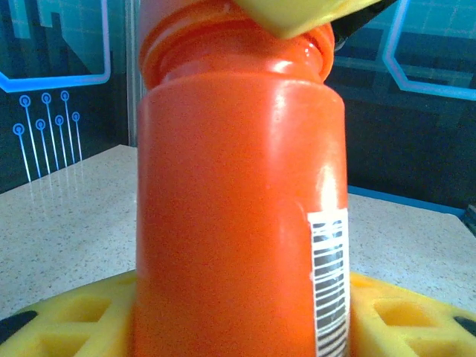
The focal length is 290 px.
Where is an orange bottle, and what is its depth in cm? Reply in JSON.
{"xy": [243, 262], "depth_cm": 5.1}
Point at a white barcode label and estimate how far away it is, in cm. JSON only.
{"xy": [329, 226], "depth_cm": 5.7}
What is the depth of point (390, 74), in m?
0.53
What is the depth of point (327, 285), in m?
0.06
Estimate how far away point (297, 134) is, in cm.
5.5
